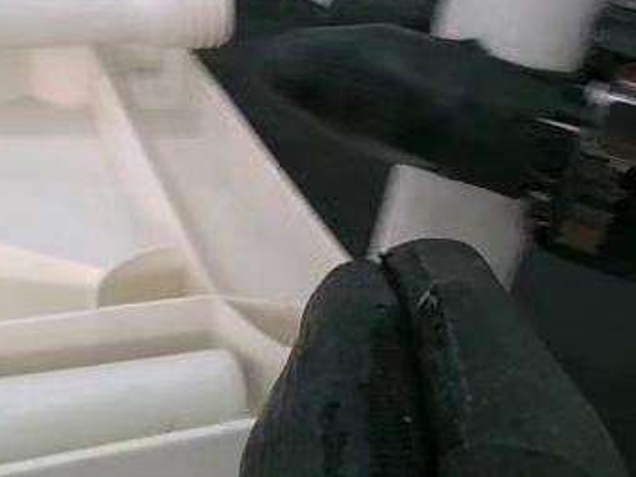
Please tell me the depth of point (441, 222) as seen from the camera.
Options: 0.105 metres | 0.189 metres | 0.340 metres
0.189 metres
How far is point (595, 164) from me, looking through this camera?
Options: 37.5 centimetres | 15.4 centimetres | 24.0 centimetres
15.4 centimetres
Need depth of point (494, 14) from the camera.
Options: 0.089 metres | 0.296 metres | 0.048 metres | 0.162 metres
0.162 metres
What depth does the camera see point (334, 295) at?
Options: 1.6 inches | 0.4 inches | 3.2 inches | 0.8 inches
3.2 inches
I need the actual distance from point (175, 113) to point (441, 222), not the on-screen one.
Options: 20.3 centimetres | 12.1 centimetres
20.3 centimetres
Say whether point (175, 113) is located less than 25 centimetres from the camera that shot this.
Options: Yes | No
No
